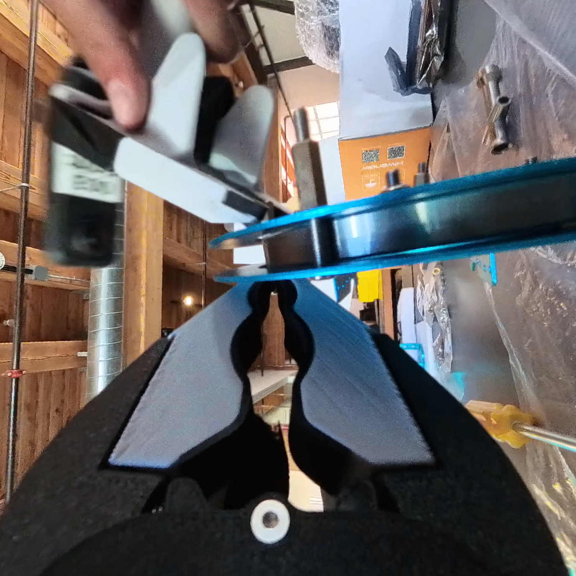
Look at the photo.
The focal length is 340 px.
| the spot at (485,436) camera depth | 0.07 m |
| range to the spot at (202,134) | 0.19 m |
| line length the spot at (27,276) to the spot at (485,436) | 3.00 m |
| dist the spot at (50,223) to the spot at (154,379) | 0.20 m |
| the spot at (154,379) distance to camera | 0.08 m |
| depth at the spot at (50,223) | 0.22 m |
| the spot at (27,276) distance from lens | 2.38 m |
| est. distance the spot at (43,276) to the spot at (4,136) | 1.17 m |
